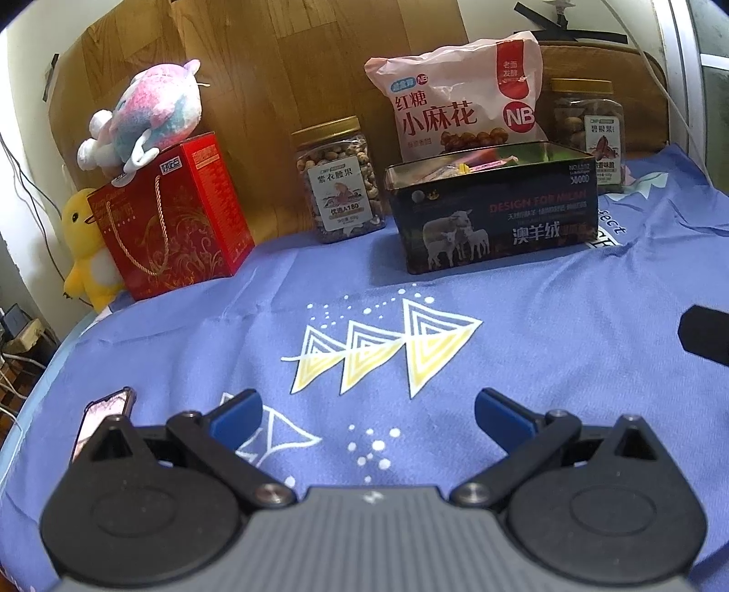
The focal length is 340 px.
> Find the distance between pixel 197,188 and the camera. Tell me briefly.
Roughly 14.4 in.
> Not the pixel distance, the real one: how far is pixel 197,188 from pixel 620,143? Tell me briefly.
Best guess: 22.2 in.
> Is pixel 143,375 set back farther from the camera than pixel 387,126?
no
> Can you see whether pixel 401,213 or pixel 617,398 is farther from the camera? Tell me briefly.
Farther: pixel 401,213
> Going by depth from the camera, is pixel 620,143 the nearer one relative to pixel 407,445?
no
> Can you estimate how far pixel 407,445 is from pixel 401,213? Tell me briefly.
I'd say 7.6 in.
